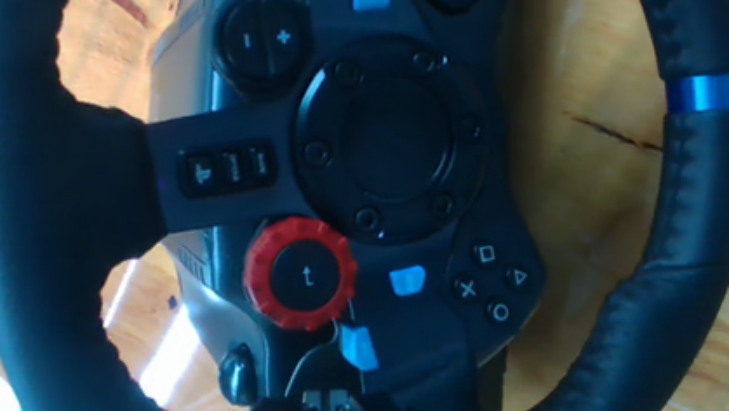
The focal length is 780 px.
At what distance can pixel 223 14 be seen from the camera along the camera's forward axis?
23.8cm

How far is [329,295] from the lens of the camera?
255mm

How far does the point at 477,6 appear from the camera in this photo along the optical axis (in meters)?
0.265

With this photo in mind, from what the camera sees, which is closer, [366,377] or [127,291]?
[366,377]

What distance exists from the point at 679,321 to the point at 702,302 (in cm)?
1.1

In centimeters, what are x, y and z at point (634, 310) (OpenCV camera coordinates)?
(9.6, 3.7, 28.5)

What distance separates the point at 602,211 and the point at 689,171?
0.108 m

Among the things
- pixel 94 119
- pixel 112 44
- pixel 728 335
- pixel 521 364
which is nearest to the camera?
pixel 94 119

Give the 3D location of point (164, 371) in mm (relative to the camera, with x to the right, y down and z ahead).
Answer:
(-132, 109, 517)

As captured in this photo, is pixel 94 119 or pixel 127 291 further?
pixel 127 291

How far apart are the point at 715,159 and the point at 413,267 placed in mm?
113

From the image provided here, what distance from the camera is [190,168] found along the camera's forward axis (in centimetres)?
23.9

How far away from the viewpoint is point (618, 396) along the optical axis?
0.278 meters

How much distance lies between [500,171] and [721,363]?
167mm

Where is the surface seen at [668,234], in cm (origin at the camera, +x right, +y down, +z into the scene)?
(10.9, 1.0, 28.6)

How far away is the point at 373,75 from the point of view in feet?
0.835

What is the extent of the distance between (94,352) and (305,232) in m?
0.072

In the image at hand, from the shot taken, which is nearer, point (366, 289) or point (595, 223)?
point (366, 289)

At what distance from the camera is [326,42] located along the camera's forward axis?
252 millimetres

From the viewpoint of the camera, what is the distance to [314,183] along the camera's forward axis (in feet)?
0.829

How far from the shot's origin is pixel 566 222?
1.299ft

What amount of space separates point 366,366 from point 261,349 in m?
0.057

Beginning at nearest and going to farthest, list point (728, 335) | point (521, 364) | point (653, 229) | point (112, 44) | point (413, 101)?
1. point (413, 101)
2. point (653, 229)
3. point (728, 335)
4. point (521, 364)
5. point (112, 44)
